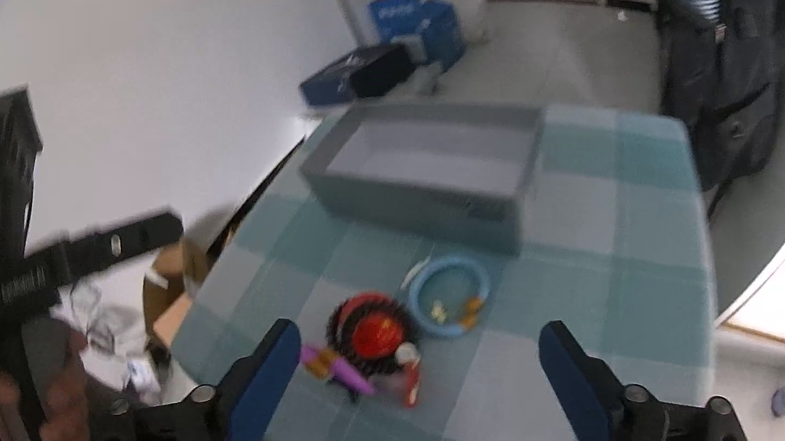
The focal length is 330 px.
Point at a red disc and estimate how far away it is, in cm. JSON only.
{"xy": [378, 333], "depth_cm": 20.0}
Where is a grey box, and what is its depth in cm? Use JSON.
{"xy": [435, 170], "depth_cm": 30.2}
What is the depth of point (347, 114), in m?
0.301
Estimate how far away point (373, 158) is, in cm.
33.9
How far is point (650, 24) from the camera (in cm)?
133.3
